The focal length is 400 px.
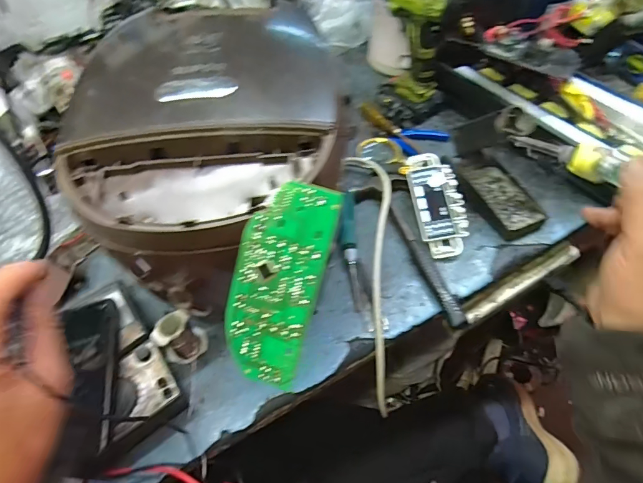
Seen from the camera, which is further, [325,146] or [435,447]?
[435,447]

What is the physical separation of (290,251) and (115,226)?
0.427 feet

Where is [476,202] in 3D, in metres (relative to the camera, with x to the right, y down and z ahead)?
(0.220, -0.056, 0.566)

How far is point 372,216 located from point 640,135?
436 millimetres

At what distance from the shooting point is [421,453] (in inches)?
22.97

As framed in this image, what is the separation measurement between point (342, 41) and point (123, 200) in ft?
2.281

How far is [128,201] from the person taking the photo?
0.324 m

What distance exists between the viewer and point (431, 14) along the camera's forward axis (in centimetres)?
57.7

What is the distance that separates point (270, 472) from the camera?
498 mm

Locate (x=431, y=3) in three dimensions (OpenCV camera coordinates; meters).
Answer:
(0.160, -0.346, 0.572)

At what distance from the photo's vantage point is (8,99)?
2.121 ft

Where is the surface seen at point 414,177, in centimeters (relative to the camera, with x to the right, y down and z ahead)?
(13.3, -9.2, 56.9)

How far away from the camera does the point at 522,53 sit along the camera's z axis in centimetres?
61.0

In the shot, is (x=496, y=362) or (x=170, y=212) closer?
(x=170, y=212)

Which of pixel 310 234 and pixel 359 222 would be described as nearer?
pixel 310 234

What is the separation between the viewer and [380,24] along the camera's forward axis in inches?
31.12

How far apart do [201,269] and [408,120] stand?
45.5cm

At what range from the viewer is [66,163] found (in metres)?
0.324

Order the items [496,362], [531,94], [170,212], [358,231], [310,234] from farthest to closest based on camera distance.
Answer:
[496,362]
[531,94]
[358,231]
[170,212]
[310,234]

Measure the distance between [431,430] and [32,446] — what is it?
20.29 inches

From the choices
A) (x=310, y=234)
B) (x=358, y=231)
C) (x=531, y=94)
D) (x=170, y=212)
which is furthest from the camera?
(x=531, y=94)

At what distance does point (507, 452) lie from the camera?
570 mm

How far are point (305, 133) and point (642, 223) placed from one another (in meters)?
0.246
